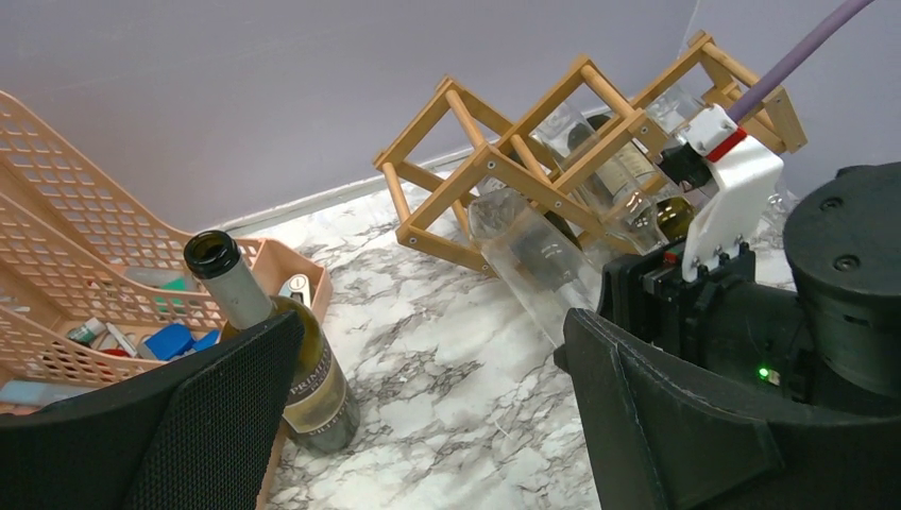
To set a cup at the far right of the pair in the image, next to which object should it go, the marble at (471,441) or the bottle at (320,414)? The marble
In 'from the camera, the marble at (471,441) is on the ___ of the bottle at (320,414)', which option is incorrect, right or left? Left
